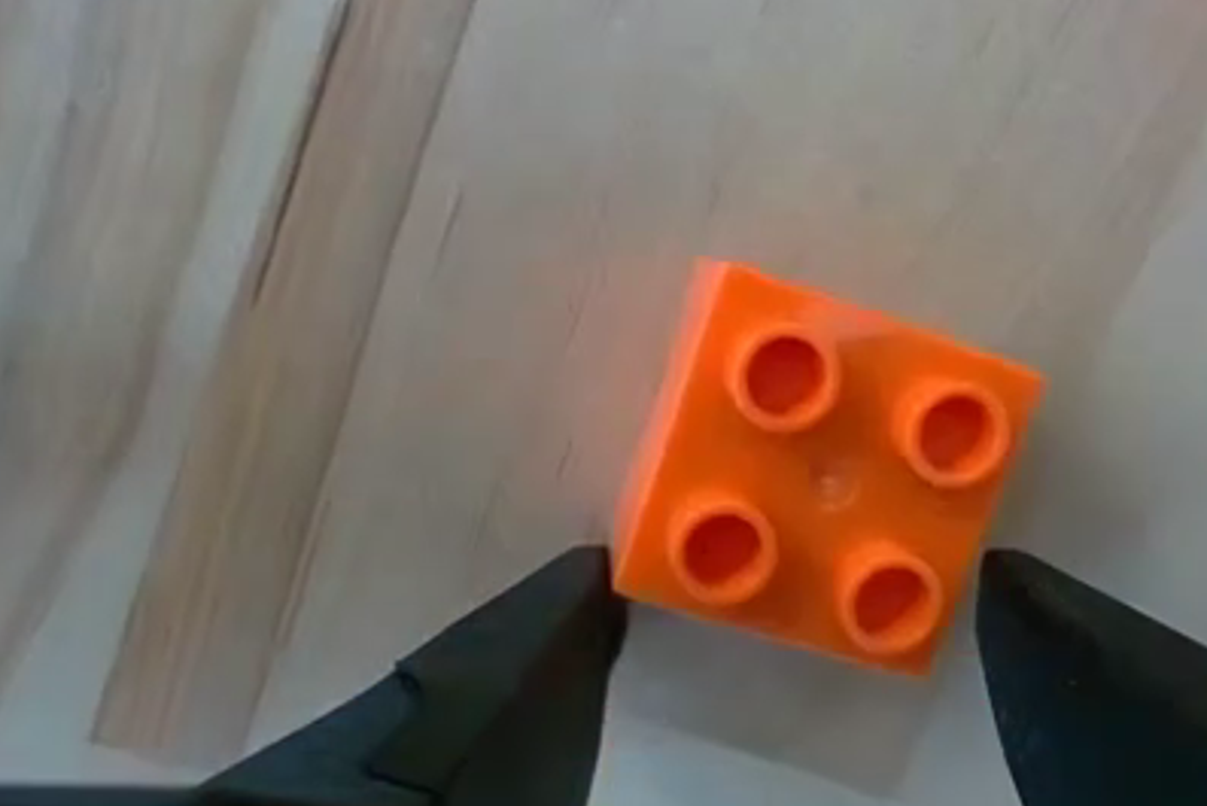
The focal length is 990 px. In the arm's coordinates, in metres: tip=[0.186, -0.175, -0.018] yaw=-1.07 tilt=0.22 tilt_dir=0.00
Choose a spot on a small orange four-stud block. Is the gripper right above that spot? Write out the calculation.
Small orange four-stud block: at (831, 466)
Where the gripper would land: (809, 601)
Gap right in the image ≈ 0.000 m
Gap up in the image ≈ 0.018 m
Image right, in the arm's axes = (cos(yaw), sin(yaw)) = (cos(-1.07), sin(-1.07)) = (0.480, -0.877)
Image up, in the arm's axes = (-sin(yaw), cos(yaw)) = (0.877, 0.480)
Move = gap right × image right + gap up × image up = 0.000 × (0.480, -0.877) + 0.018 × (0.877, 0.480) = (0.016, 0.009) m
Goal = tip + move = (0.186, -0.175) + (0.016, 0.009) = (0.202, -0.166) m
Length of the move = √(0.016² + 0.009²) = 0.018 m
Lined up (within 0.02 m)? 0.018 < 0.02, so yes
